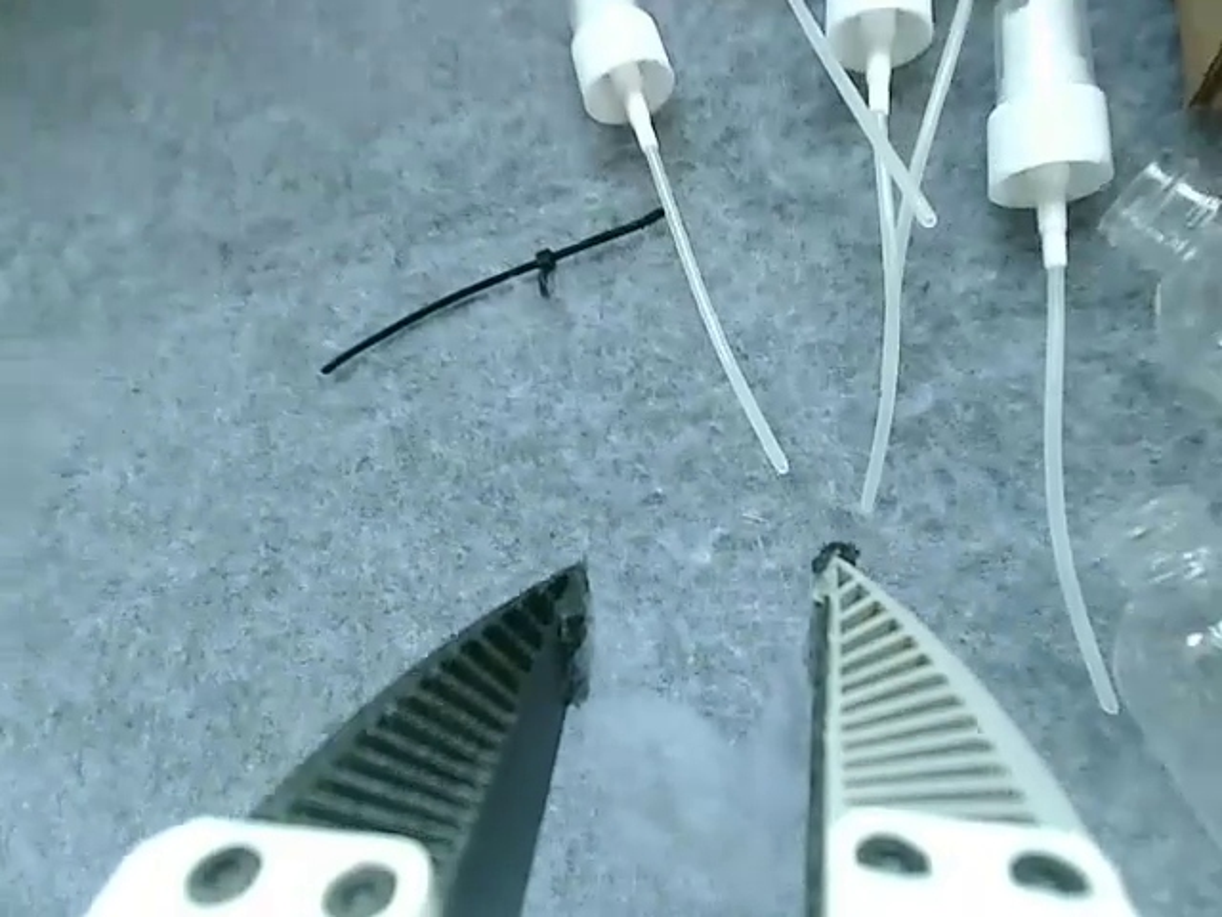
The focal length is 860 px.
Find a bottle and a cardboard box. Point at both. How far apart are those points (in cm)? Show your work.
Bottle: at (1165, 220), depth ≈ 17.7 cm
Cardboard box: at (1207, 62), depth ≈ 15.6 cm
Gap across the image ≈ 2.4 cm
Depth gap = 17.7 − 15.6 = 2.1 cm
Straight-line distance = √(gap across the image² + depth gap²) = √(2.4² + 2.1²) = 3.2 cm
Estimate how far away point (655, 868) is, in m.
0.212
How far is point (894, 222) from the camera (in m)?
0.196
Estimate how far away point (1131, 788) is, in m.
0.175
